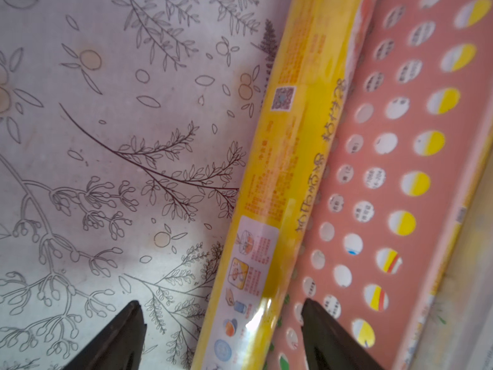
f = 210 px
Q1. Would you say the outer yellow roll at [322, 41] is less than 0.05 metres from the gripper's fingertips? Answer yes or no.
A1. no

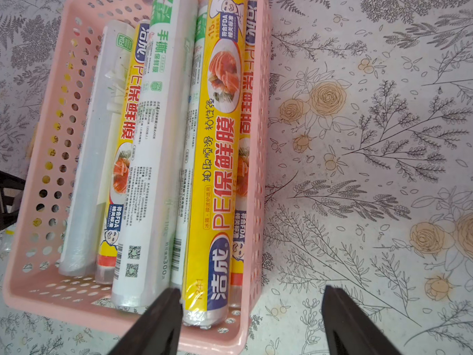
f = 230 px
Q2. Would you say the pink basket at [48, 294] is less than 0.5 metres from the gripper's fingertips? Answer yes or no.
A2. yes

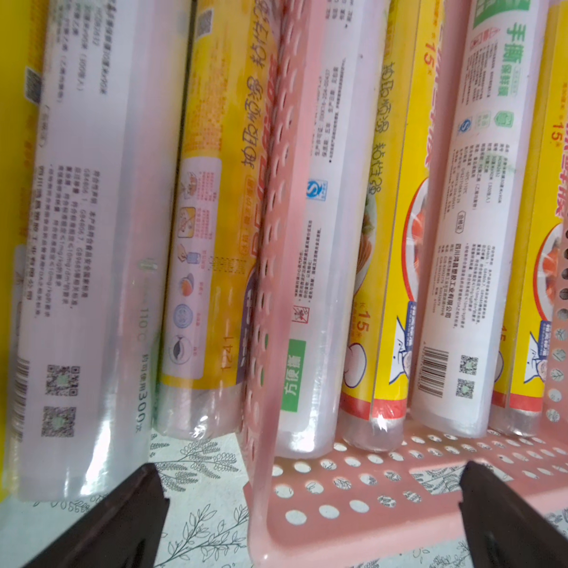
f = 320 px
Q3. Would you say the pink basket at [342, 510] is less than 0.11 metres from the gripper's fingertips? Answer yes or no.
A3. yes

